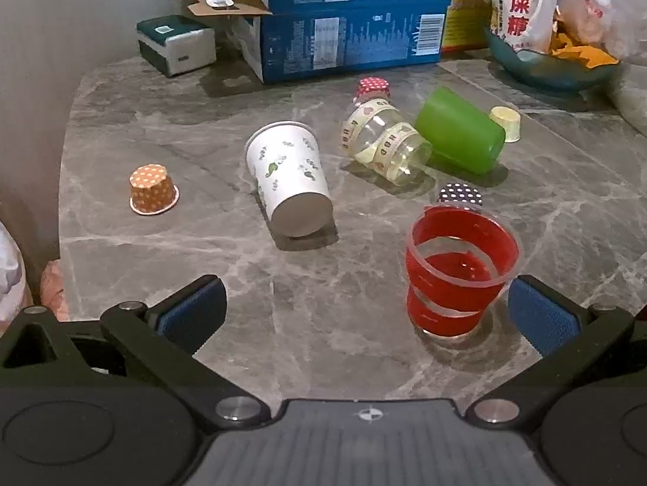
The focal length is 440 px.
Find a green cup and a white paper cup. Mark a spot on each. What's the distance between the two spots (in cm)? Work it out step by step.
Green cup: at (462, 134), depth ~ 42.7 cm
White paper cup: at (283, 155), depth ~ 35.2 cm
Difference across the image ~ 16.5 cm
Depth difference = 42.7 - 35.2 = 7.5 cm
Distance = sqrt(difference across the image**2 + depth difference**2) = sqrt(16.5**2 + 7.5**2) = 18.1 cm
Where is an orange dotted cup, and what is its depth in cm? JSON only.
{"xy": [156, 195], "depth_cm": 36.2}
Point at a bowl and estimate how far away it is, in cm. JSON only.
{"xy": [540, 70], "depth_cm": 61.6}
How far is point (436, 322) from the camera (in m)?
0.28
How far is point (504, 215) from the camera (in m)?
0.40
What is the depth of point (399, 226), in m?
0.38
